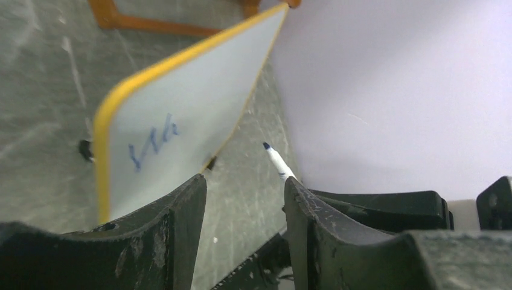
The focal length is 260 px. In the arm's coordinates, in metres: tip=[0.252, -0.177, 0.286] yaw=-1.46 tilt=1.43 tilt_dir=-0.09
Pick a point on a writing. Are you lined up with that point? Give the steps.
Writing: pixel (153, 144)
Spot straight below the gripper: (57, 220)
Gap right in the picture: about -0.009 m (measured parallel to the ground, though from here the point appears right of the landing spot)
Gap up in the picture: about 0.041 m
Picture right, in the arm's axes = (cos(yaw), sin(yaw)) = (cos(-1.46), sin(-1.46)) = (0.111, -0.994)
Picture up, in the arm's axes = (-sin(yaw), cos(yaw)) = (0.994, 0.111)
Move = gap right * picture right + gap up * picture up = -0.009 * (0.111, -0.994) + 0.041 * (0.994, 0.111) = (0.040, 0.013) m
Target = tip + move = (0.252, -0.177) + (0.040, 0.013) = (0.292, -0.164) m
Distance to move = sqrt(0.040^2 + 0.013^2) = 0.042 m
Lined up (within 0.02 m)? 0.042 >= 0.02, so no
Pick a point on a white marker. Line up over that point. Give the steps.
White marker: pixel (279, 166)
Spot straight below the gripper: (57, 220)
Gap right in the picture: about 0.038 m
Gap up in the picture: about 0.019 m
Picture right, in the arm's axes = (cos(yaw), sin(yaw)) = (cos(-1.46), sin(-1.46)) = (0.111, -0.994)
Picture up, in the arm's axes = (-sin(yaw), cos(yaw)) = (0.994, 0.111)
Move = gap right * picture right + gap up * picture up = 0.038 * (0.111, -0.994) + 0.019 * (0.994, 0.111) = (0.023, -0.036) m
Target = tip + move = (0.252, -0.177) + (0.023, -0.036) = (0.275, -0.213) m
Distance to move = sqrt(0.023^2 + (-0.036)^2) = 0.043 m
Lined up already (within 0.02 m)? 0.043 >= 0.02, so no
